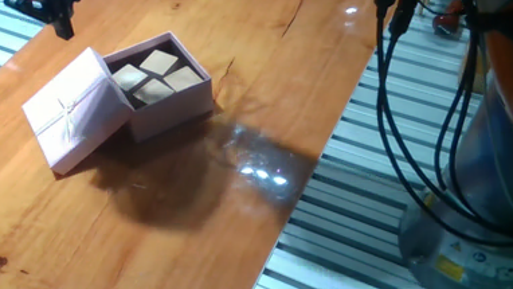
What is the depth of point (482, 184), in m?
0.671
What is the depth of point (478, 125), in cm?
68.6
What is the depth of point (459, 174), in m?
0.694
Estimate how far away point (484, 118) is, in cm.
68.3
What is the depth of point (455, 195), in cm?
70.1
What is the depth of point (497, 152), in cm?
66.8
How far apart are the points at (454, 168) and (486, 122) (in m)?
0.062
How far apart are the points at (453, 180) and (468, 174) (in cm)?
2.2
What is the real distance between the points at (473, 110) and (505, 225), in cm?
13.0
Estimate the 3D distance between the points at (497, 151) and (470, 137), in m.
0.033
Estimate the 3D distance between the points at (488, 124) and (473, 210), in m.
0.096
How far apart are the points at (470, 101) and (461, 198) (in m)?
0.112
